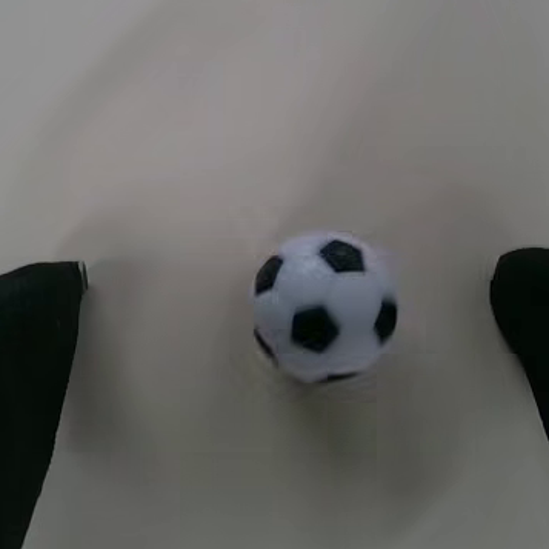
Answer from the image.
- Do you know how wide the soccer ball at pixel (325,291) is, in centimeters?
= 2.1
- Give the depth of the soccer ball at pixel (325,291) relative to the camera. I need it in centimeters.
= 8.5
